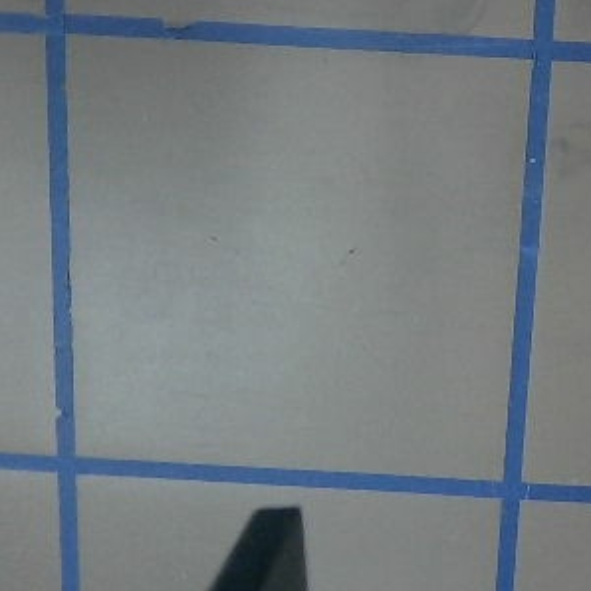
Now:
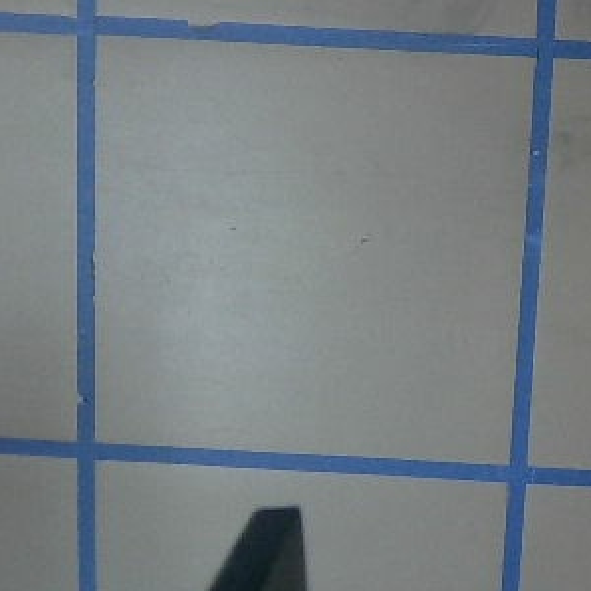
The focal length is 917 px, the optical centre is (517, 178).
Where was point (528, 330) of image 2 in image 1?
[523, 344]
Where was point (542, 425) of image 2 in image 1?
[538, 440]
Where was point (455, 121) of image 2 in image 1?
[446, 128]
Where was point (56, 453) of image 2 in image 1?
[35, 467]
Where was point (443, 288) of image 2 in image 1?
[434, 301]
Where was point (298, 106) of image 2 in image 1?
[281, 110]
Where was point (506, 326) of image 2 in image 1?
[501, 339]
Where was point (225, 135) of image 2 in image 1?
[204, 141]
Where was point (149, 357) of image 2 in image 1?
[129, 370]
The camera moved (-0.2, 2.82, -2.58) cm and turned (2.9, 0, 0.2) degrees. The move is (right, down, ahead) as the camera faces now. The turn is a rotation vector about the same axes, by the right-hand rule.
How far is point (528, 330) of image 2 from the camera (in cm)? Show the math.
Same point in image 1: (523, 344)
Lens distortion: small
Without the rotation = (523, 344) rotated by (-2.9, 0, -0.2) degrees = (524, 392)
Shift in y = 392 − 330 = 62 px
Pixels from centre = 392 − 178 = 214 px
Depth = (focal length × move down − pixels from centre × move ahead) ÷ shift = (917 × 2.82 − 214 × (-2.58)) ÷ 62 = (2585.94 − (-552.12)) ÷ 62 = 3138.06 ÷ 62 = 50.6 cm
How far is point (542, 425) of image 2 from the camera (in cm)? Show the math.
Same point in image 1: (538, 440)
Lens distortion: small
Without the rotation = (538, 440) rotated by (-2.9, 0, -0.2) degrees = (539, 491)
Shift in y = 491 − 425 = 66 px
Pixels from centre = 491 − 178 = 313 px
Depth = (focal length × move down − pixels from centre × move ahead) ÷ shift = (917 × 2.82 − 313 × (-2.58)) ÷ 66 = (2585.94 − (-807.54)) ÷ 66 = 3393.48 ÷ 66 = 51.4 cm
